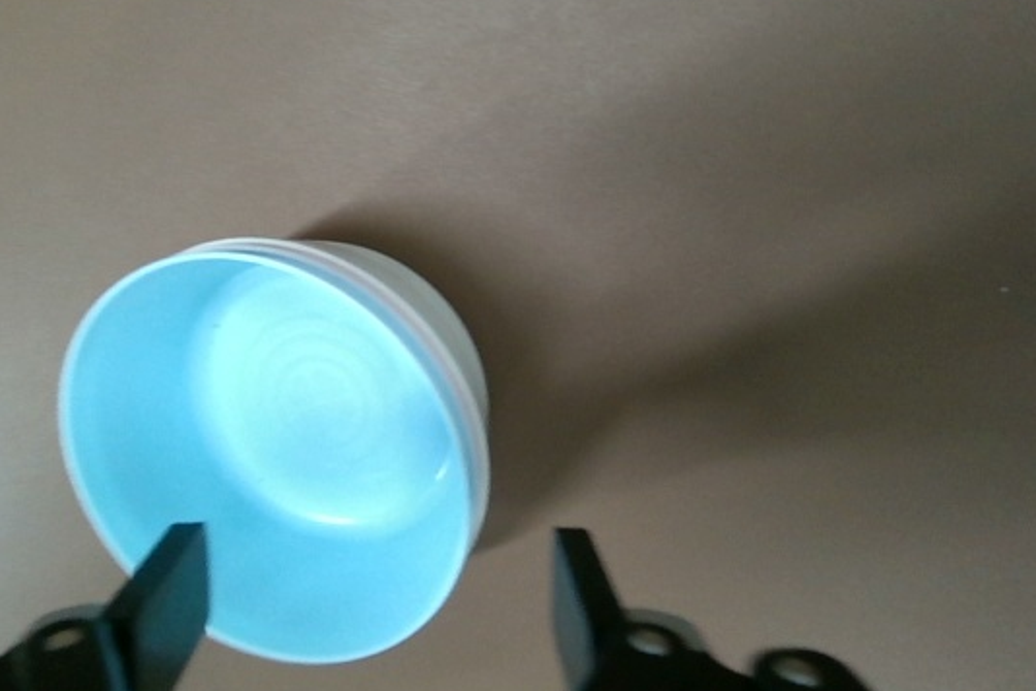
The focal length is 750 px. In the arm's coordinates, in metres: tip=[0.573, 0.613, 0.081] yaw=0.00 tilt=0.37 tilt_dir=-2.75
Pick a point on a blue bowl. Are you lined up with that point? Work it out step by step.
Blue bowl: pixel (282, 393)
Going straight down, the gripper lands at: (484, 412)
Error right in the picture ≈ -0.063 m
Error up in the picture ≈ 0.004 m
Picture right, in the arm's axes = (cos(yaw), sin(yaw)) = (cos(0.00), sin(0.00)) = (1.000, 0.000)
Picture up, in the arm's axes = (-sin(yaw), cos(yaw)) = (0.000, 1.000)
Move = error right × picture right + error up × picture up = -0.063 × (1.000, 0.000) + 0.004 × (0.000, 1.000) = (-0.063, 0.004) m
Goal = tip + move = (0.573, 0.613) + (-0.063, 0.004) = (0.510, 0.617) m
Length of the move = √((-0.063)² + 0.004²) = 0.063 m
Lined up (within 0.02 m)? 0.063 ≥ 0.02, so no
